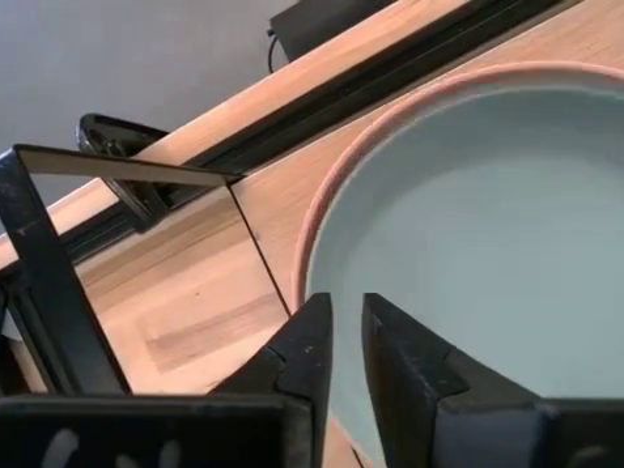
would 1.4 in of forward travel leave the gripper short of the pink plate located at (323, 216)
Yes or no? yes
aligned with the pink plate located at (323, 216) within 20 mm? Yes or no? yes
